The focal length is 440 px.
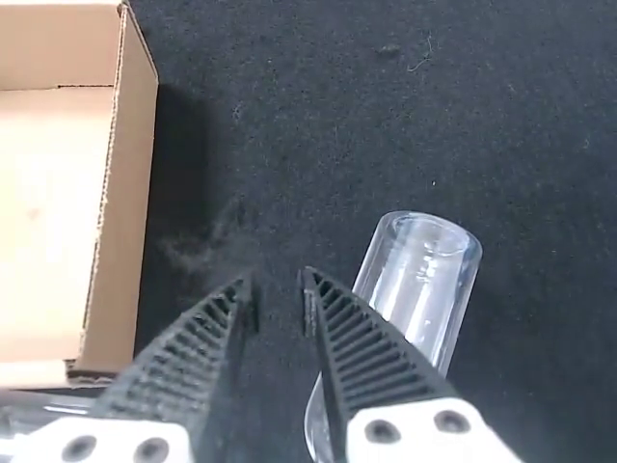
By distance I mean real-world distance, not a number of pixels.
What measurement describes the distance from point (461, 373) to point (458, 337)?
0.58 inches

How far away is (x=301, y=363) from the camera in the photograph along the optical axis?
182 millimetres

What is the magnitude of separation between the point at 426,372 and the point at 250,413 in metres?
0.107

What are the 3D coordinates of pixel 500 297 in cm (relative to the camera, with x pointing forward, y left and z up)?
(19.2, -8.7, -3.1)

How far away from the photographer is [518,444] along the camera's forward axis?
171 millimetres

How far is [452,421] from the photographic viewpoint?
8.0 cm

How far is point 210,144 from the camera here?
0.725 ft

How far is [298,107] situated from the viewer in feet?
0.750

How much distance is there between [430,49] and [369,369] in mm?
205

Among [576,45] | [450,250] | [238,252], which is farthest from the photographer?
[576,45]

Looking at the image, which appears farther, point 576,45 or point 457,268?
point 576,45

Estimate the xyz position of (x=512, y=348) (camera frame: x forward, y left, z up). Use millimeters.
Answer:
(184, -88, -51)

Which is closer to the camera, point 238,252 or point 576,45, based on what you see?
point 238,252

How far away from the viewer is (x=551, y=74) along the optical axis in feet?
0.769

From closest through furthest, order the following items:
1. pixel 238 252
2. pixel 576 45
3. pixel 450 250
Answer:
pixel 450 250, pixel 238 252, pixel 576 45

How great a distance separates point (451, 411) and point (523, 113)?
0.193 meters

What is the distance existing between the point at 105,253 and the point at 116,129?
4.9 cm

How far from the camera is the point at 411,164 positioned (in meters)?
0.216

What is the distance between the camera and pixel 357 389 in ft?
0.285

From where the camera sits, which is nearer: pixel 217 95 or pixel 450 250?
pixel 450 250

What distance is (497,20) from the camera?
0.248 metres

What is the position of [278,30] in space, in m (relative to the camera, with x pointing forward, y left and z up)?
(0.247, 0.014, 0.111)
